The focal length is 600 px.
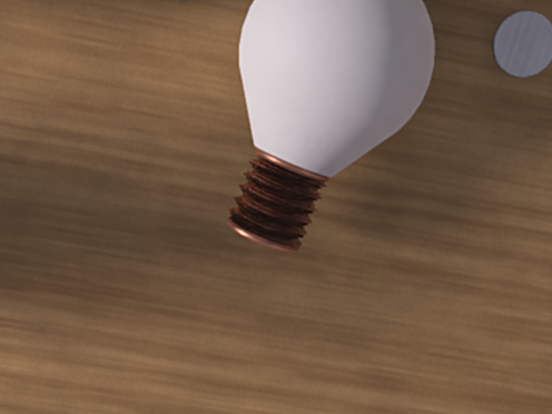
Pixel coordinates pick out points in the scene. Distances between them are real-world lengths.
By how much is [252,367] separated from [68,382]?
0.231 feet

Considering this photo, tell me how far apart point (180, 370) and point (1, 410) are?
0.071 m

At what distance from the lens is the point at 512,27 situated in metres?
0.208

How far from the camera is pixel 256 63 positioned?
167 mm

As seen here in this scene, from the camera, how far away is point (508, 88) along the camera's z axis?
0.214 metres

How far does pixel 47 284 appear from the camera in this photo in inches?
8.81

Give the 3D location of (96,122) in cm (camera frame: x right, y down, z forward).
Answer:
(-6.3, -2.9, 21.4)

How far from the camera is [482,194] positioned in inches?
8.65

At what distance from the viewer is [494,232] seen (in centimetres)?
22.2

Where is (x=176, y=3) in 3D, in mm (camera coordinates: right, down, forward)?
(-34, -69, 208)

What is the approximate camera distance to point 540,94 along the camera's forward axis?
21.4 cm

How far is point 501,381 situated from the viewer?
0.232 metres
